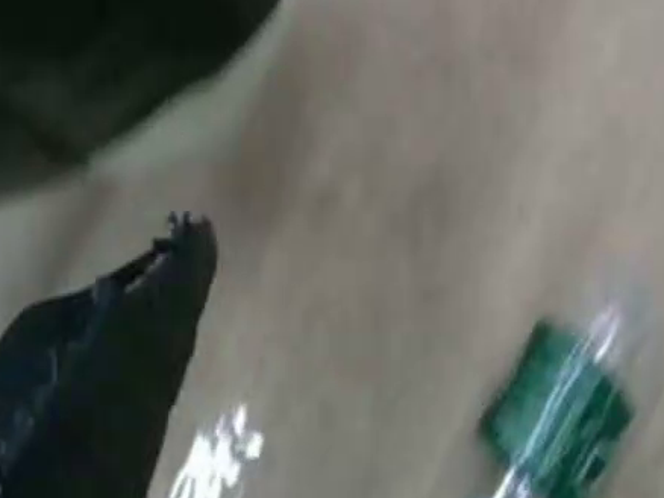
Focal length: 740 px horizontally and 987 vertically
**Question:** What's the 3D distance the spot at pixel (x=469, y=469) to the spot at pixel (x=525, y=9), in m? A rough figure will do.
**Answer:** It's about 0.24 m.

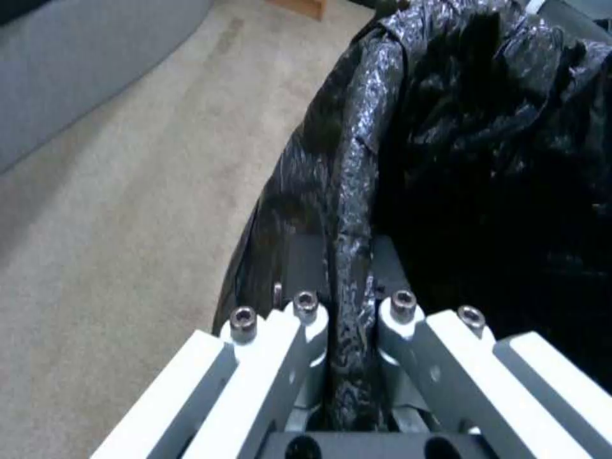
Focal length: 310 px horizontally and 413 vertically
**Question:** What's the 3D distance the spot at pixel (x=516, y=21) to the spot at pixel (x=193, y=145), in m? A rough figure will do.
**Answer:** It's about 0.66 m.

